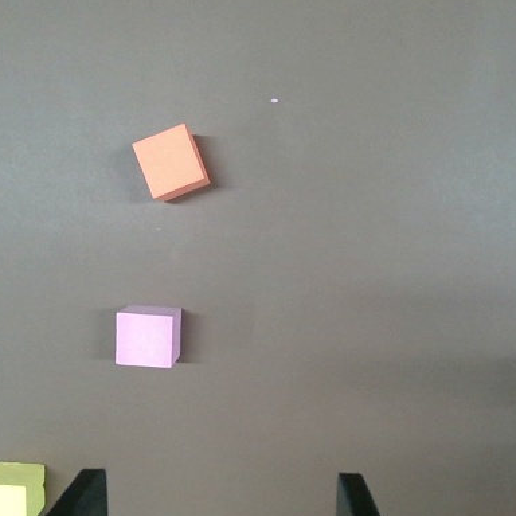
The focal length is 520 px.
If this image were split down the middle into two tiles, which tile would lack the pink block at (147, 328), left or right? Right
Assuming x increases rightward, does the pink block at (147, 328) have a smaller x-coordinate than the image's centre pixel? Yes
